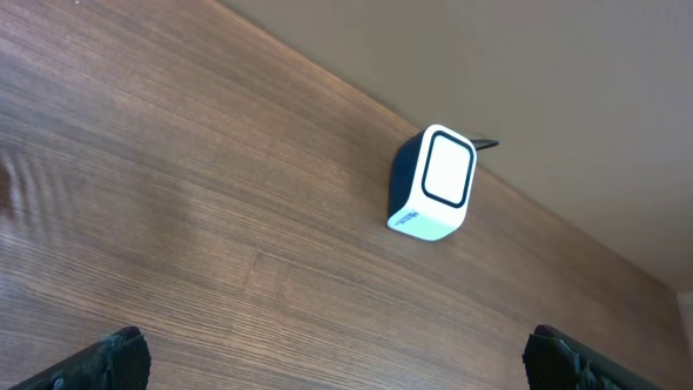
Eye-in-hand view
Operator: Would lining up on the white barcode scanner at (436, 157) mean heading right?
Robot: Yes
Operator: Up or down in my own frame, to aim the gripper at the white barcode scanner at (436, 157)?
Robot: Down
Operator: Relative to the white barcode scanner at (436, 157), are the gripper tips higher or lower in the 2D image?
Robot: Lower
